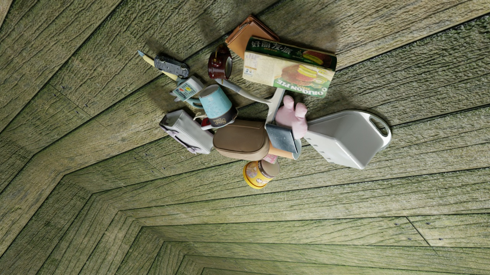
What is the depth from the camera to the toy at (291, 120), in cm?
112.9
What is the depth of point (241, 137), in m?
1.210
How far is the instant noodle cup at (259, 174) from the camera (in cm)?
141.5
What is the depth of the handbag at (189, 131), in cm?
140.9
